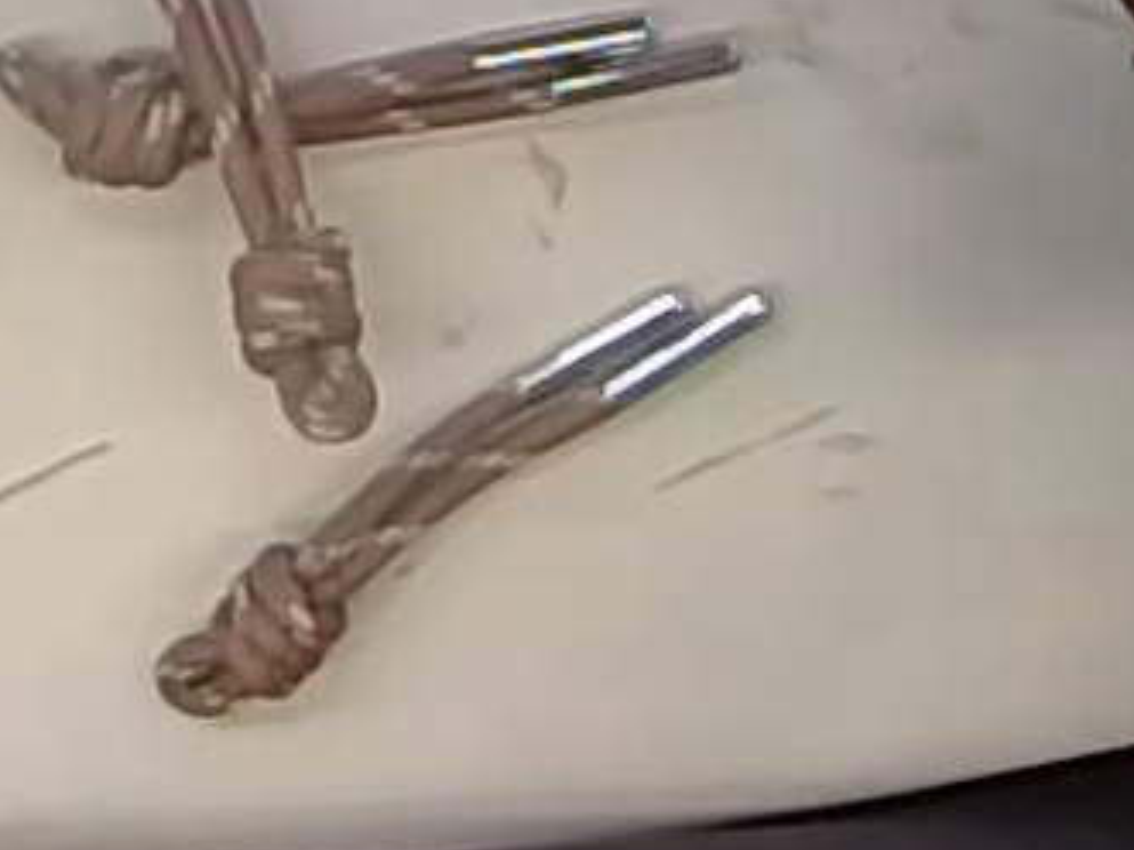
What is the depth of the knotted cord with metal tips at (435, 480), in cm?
29.9
